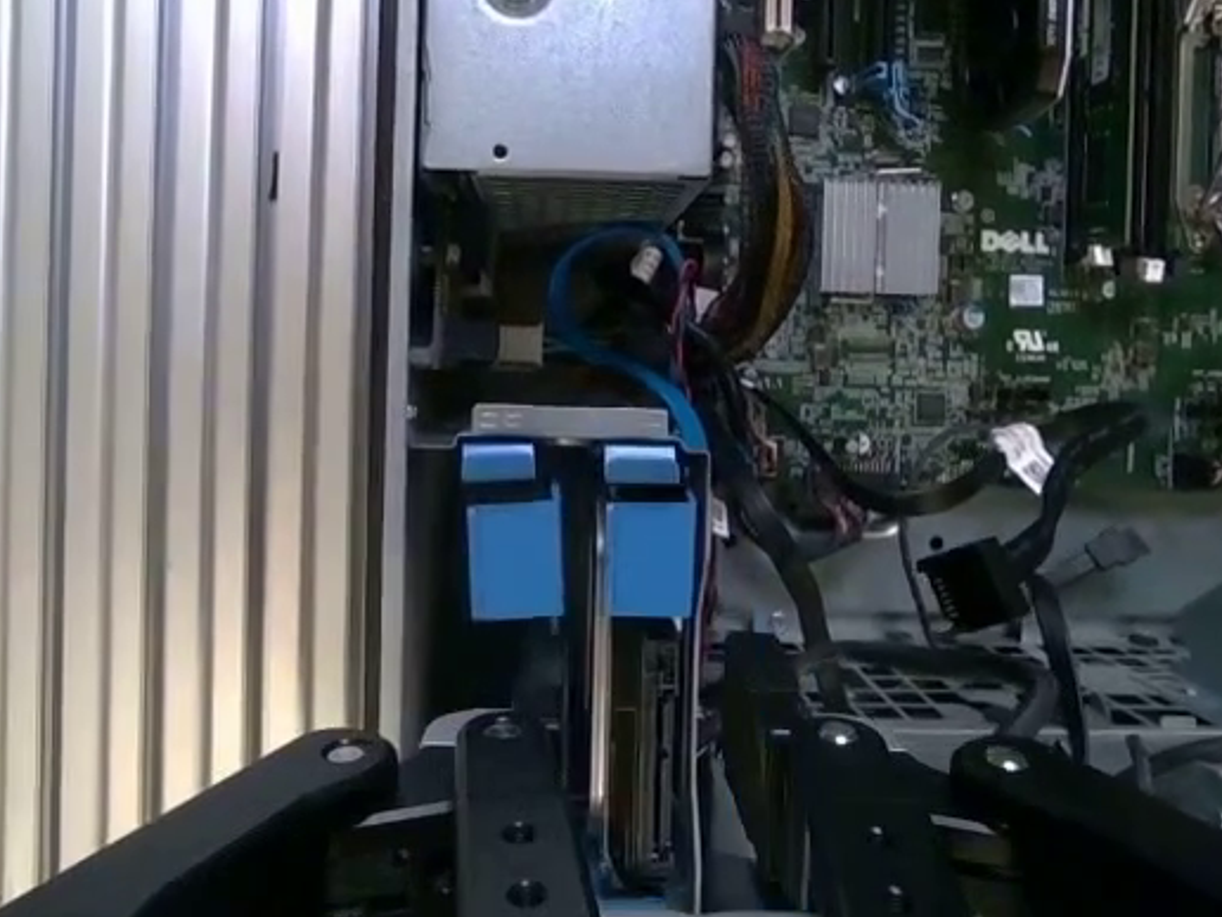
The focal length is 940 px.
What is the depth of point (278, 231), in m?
0.368
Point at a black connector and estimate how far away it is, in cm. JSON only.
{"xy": [974, 576], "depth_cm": 15.8}
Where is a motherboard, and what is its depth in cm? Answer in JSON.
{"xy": [1109, 240], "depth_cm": 32.5}
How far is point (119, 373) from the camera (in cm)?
36.4
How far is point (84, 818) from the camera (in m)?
0.366
